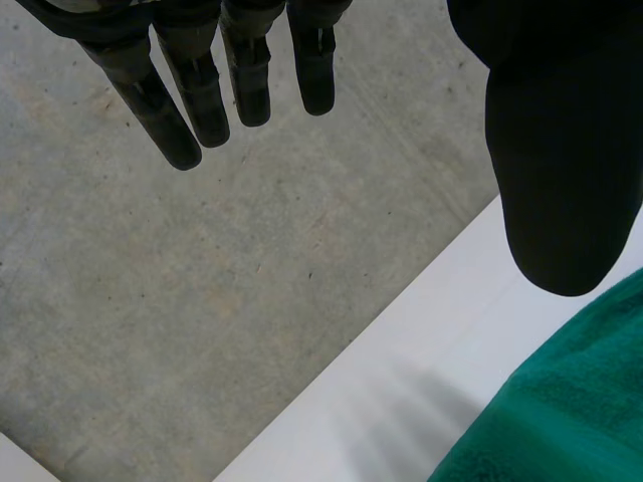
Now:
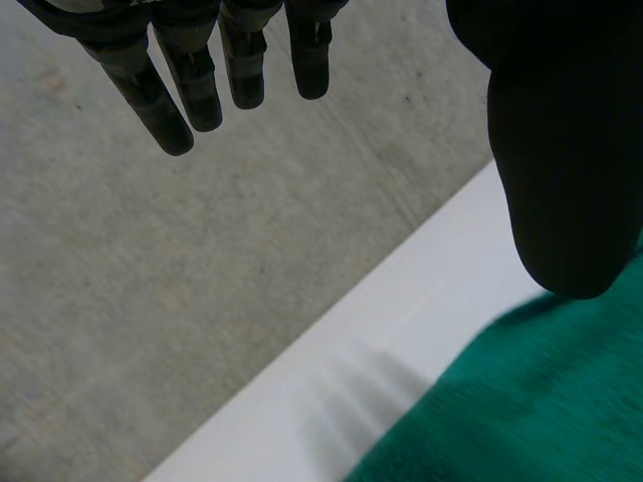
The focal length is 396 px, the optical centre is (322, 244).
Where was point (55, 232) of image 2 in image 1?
[110, 246]
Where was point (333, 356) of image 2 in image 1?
[391, 360]
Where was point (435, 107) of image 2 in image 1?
[480, 96]
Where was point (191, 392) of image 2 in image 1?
[246, 400]
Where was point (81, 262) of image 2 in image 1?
[136, 274]
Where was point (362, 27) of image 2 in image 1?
[398, 21]
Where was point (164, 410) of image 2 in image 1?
[220, 419]
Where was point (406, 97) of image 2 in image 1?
[448, 89]
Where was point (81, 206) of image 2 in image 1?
[133, 219]
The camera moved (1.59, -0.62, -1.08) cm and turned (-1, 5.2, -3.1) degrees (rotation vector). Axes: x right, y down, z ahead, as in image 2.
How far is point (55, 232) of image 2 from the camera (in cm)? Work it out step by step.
Match in image 1: (110, 246)
Lens distortion: small
With the camera's turn undone = (110, 246) rotated by (1, -5.2, 3.1) degrees = (62, 226)
Disparity in x = 62 − 55 = 7 px, too small to triangulate
Depth ≈ 43.8 cm
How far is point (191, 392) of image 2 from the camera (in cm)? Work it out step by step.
Match in image 1: (246, 400)
Lens distortion: small
With the camera's turn undone = (246, 400) rotated by (1, -5.2, 3.1) degrees = (200, 390)
Disparity in x = 200 − 191 = 9 px, too small to triangulate
Depth ≈ 49.2 cm
